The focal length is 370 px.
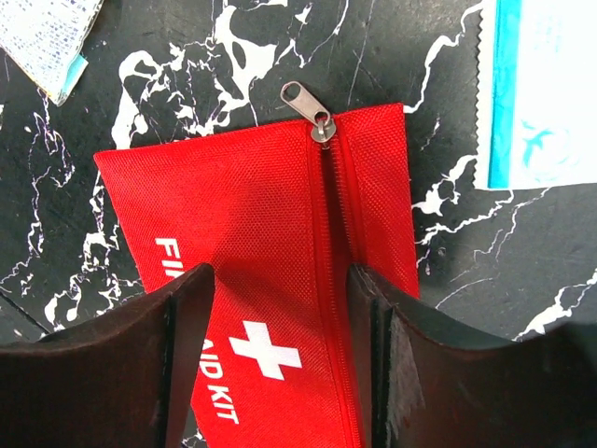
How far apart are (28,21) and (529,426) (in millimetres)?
212

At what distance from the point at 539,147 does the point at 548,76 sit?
2.2 cm

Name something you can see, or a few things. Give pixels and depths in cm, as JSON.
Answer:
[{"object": "red pouch", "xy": [253, 187], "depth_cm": 14.0}]

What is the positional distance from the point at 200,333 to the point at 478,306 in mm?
111

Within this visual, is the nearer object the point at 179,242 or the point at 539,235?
the point at 539,235

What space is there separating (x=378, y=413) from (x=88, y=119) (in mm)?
178

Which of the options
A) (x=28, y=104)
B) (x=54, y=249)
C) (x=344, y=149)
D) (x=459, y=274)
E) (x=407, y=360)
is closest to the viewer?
(x=407, y=360)

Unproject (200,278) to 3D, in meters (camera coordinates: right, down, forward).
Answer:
(-0.034, 0.017, 0.125)

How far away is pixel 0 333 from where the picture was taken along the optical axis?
0.286 m

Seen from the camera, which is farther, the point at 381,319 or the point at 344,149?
the point at 344,149

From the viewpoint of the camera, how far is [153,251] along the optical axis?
0.170 m

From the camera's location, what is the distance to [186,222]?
0.518 ft

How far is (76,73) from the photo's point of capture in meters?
0.165

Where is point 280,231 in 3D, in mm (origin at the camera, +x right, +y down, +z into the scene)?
(-7, 1, 142)

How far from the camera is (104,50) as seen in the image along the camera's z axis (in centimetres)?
15.9

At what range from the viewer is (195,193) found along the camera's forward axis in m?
0.151

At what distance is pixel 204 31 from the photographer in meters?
0.142

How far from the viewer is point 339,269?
0.465 ft
